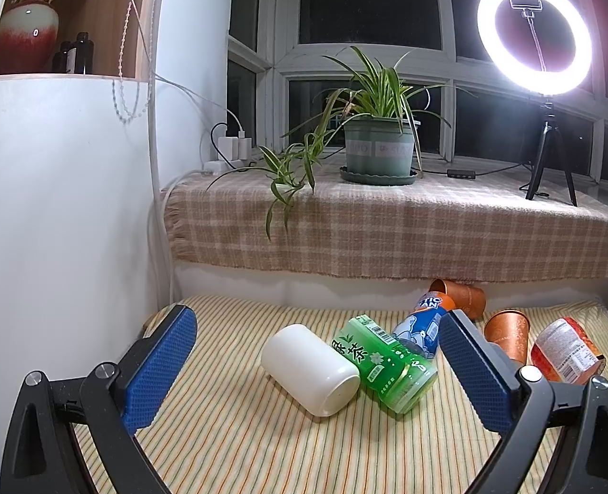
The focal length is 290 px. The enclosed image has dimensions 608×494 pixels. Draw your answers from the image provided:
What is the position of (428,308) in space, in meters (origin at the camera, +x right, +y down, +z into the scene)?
(0.166, 0.084, 0.362)

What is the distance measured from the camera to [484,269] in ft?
1.348

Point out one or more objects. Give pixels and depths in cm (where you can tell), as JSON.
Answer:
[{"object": "white wall", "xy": [52, 236]}, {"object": "white cup", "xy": [311, 369], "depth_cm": 27.6}, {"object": "blue-orange bottle", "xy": [426, 326], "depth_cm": 32.4}, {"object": "red-labelled cup", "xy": [563, 352]}, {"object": "green cup", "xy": [385, 364], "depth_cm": 27.4}, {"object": "potted plant", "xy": [378, 145], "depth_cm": 46.5}]

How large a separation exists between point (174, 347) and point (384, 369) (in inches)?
9.37

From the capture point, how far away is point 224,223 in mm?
458

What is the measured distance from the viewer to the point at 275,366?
30.0 cm

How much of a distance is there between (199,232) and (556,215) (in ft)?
2.006

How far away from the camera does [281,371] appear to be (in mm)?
293

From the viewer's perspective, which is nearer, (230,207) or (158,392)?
(158,392)

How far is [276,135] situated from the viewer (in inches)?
42.83

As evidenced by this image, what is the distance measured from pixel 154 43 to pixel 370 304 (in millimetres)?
579

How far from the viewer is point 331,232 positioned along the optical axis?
433 mm

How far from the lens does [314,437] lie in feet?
0.836

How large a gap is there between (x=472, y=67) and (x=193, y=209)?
1.157 meters

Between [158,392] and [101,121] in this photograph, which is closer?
[158,392]

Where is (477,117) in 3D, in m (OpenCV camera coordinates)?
(0.714, -0.525, 0.961)

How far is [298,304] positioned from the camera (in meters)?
0.498

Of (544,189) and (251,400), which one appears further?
(544,189)
